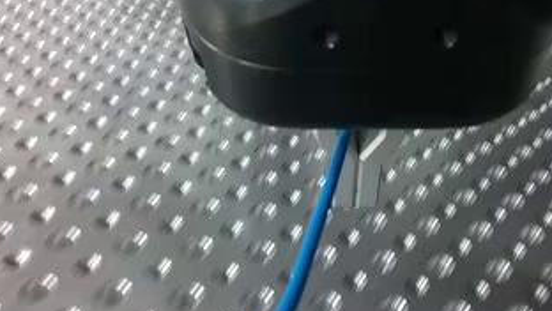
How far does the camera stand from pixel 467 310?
15.9cm

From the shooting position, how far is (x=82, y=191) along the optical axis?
7.46 inches

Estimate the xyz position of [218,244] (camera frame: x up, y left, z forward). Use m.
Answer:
(-0.029, 0.018, 0.173)

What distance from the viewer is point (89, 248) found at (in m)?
0.167

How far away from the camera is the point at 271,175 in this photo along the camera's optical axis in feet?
0.683

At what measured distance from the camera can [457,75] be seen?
0.083 meters

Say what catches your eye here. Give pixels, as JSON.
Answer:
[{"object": "blue cable", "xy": [310, 248]}]

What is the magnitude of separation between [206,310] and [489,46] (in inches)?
4.18

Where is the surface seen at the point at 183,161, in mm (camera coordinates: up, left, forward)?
(-2, 36, 211)

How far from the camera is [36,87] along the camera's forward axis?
0.249m

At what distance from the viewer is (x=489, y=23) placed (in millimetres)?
77

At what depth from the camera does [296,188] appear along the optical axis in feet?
0.668

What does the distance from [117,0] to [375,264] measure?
268mm

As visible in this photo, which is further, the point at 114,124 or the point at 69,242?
the point at 114,124

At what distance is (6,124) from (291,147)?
0.369ft

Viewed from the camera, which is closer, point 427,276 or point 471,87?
point 471,87

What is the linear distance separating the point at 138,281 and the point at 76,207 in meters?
0.041

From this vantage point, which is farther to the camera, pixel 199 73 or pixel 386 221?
pixel 199 73
